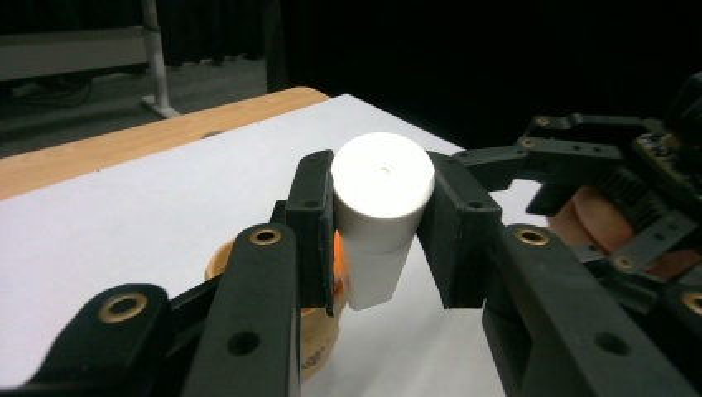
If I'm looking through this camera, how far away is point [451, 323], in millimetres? 280mm
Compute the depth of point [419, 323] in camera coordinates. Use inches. 10.9in
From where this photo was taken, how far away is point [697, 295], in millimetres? 61mm
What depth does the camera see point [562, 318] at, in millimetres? 48mm
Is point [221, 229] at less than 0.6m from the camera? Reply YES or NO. YES
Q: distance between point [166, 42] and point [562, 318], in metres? 2.480m
